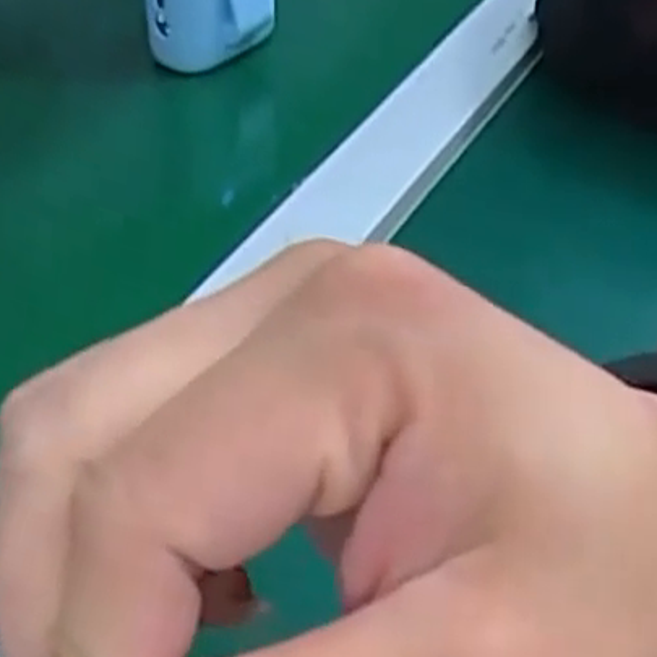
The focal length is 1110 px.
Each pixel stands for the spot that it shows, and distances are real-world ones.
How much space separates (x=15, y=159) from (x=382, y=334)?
491 millimetres

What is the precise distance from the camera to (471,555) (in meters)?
0.135

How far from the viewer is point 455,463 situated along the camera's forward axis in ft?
0.442

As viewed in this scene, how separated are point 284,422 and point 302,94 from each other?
1.480 metres

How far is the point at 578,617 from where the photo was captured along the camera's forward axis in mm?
135

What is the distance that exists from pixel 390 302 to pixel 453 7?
4.345 ft

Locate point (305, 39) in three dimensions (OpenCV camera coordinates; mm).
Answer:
(-30, -385, 1468)

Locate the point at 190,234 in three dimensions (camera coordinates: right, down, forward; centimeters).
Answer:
(-7.6, -5.2, 60.9)

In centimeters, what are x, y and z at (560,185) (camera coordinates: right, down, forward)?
(9.8, -6.0, 46.7)

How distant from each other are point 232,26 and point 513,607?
42.2 centimetres

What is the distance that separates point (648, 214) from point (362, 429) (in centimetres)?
34.4

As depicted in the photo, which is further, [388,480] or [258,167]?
[258,167]

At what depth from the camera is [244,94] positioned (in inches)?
21.59

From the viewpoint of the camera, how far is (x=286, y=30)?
143.2 cm

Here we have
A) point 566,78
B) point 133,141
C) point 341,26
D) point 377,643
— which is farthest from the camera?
point 341,26

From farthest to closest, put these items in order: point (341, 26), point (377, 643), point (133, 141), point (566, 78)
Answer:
1. point (341, 26)
2. point (133, 141)
3. point (566, 78)
4. point (377, 643)

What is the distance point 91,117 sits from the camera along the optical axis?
22.06 inches

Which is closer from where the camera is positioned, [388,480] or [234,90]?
[388,480]

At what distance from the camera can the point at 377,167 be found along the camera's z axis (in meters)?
0.466

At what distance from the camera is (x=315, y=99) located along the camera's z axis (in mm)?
1580

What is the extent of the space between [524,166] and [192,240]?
8.37 inches

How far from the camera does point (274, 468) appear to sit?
0.435 ft
